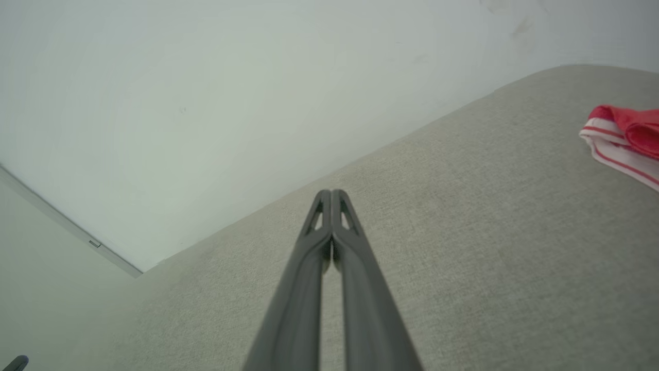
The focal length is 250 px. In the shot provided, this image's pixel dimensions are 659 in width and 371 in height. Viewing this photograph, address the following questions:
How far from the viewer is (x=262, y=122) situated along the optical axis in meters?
0.636

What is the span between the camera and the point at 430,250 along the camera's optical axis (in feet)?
0.737

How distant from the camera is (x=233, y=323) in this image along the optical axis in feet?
0.932

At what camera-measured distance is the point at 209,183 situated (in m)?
0.739

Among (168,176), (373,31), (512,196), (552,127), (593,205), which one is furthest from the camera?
(168,176)

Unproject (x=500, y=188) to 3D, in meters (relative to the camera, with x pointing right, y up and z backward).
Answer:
(0.165, -0.005, -0.239)

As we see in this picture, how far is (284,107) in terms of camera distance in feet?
2.017

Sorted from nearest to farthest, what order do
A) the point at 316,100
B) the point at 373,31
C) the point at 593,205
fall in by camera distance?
the point at 593,205, the point at 373,31, the point at 316,100

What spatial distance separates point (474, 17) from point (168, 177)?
0.869 metres

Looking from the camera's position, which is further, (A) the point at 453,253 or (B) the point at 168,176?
(B) the point at 168,176

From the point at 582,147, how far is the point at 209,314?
1.479 ft

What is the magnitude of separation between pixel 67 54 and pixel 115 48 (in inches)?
5.29

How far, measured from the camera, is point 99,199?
791 millimetres

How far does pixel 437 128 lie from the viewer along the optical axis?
0.399m

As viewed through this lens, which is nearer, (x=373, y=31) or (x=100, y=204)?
(x=373, y=31)

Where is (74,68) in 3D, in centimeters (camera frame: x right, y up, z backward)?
(-62.2, 28.1, -58.4)

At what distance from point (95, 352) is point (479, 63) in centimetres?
93.9

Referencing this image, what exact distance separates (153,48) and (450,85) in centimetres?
68.2

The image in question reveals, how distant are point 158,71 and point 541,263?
759mm

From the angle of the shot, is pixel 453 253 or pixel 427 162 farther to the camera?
pixel 427 162

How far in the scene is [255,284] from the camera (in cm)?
31.8

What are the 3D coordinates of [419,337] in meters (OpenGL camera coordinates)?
(0.065, -0.110, -0.178)

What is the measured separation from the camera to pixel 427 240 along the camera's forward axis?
0.236m
